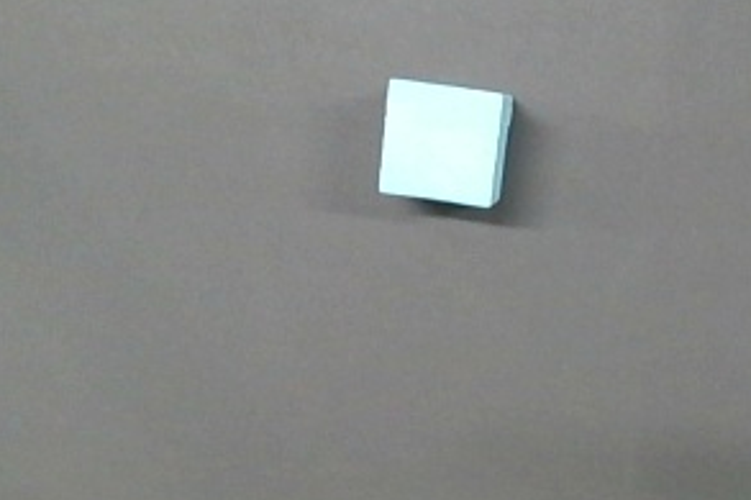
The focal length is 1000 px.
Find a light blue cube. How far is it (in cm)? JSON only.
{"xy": [447, 132], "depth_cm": 51.4}
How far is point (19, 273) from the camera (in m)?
0.596
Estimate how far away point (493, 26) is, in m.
0.555
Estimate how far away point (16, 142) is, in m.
0.580
